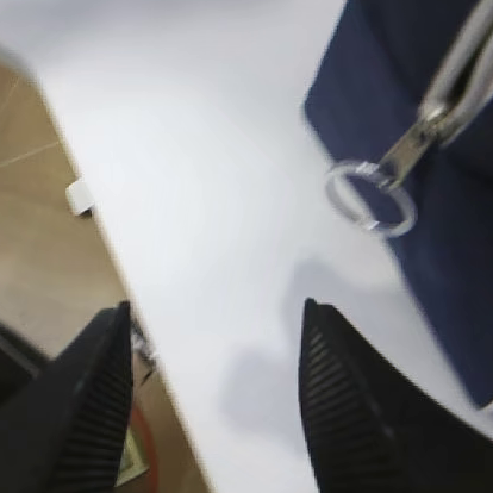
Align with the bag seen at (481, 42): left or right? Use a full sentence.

To center on the bag seen at (481, 42), the arm must translate right.

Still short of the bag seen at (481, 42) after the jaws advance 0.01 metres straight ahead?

Yes

